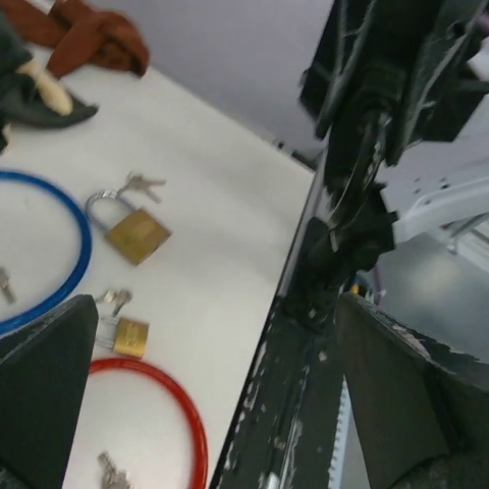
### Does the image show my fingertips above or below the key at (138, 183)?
below

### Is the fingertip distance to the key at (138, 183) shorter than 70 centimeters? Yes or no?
yes

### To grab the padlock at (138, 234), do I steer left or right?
left

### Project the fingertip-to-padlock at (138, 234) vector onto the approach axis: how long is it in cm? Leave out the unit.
25.5

